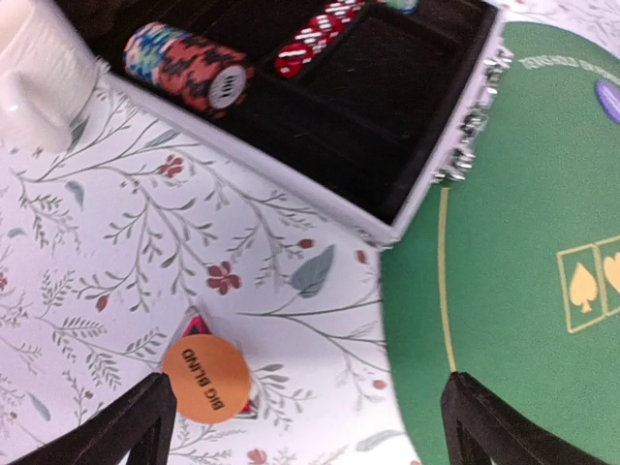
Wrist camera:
By my estimate, point (227, 451) is 6 inches from the camera.
Looking through the camera, point (488, 145) is about 8 inches away.
Depth-wise, of point (445, 230) and point (428, 114), the nearer is point (428, 114).
Of point (108, 212) and point (201, 356), the one farther from the camera is point (108, 212).
From point (227, 451) to point (428, 114) it is 8 inches.
